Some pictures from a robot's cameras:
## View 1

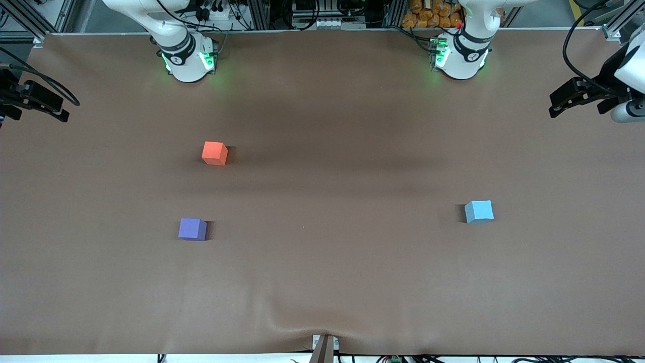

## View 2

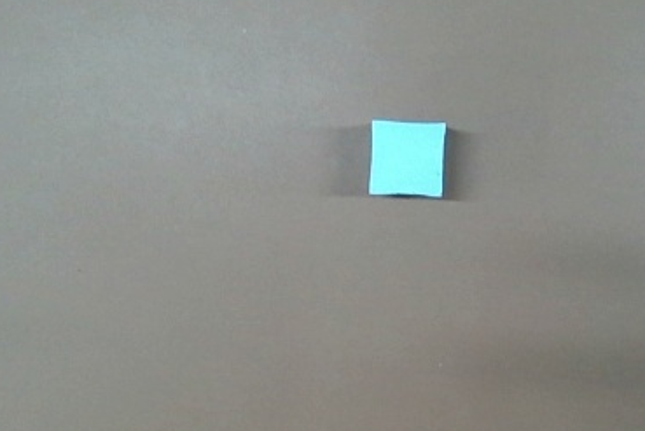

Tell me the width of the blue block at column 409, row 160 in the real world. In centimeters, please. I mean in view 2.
around 5.9 cm
